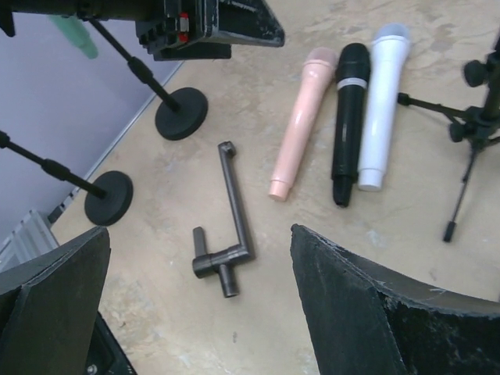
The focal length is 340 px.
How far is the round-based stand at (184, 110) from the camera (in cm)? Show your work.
Actual size ≈ 10.8 cm
Endpoints: (160, 135), (202, 93)
Size in pixels = √((202 - 160)² + (135 - 93)²) = 59 px
Distance from the camera = focal length × actual size / size in pixels = 340 × 10.8 / 59 = 62.2 cm
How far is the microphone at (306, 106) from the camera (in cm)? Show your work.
Actual size ≈ 23.5 cm
Endpoints: (280, 201), (324, 47)
Size in pixels = √((324 - 280)² + (201 - 47)²) = 160 px
Distance from the camera = focal length × actual size / size in pixels = 340 × 23.5 / 160 = 49.9 cm
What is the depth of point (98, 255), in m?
0.134
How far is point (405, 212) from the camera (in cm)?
39.4
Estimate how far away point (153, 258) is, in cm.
54.1
